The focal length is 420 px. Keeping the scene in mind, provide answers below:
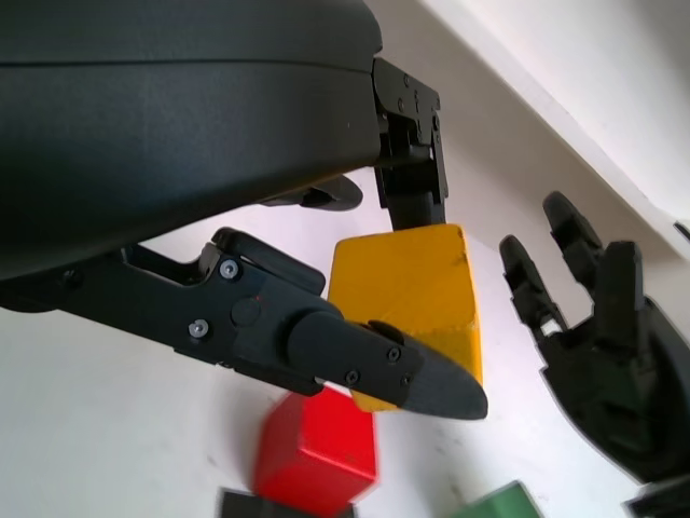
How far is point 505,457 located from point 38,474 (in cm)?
33.7

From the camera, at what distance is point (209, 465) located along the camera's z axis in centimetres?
20.1

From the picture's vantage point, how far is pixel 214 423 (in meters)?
0.217

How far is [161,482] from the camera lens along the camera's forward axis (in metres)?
0.182

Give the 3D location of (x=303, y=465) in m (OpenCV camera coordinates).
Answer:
(-0.018, 0.094, 0.189)

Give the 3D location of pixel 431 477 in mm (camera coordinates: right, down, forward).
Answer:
(60, 152, 289)

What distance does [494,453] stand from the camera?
35.4cm

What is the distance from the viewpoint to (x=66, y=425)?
0.176m

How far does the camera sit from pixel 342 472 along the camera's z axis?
19.2cm

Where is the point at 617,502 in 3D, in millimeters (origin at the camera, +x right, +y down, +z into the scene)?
(284, 256, 436)

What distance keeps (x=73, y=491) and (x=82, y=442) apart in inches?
0.75

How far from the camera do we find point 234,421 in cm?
22.5

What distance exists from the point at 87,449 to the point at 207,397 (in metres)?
0.061

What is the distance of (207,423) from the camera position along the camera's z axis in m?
0.215

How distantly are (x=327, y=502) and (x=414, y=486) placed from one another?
0.089 metres

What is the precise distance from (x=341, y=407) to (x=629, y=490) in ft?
1.464

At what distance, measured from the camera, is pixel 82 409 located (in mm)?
184
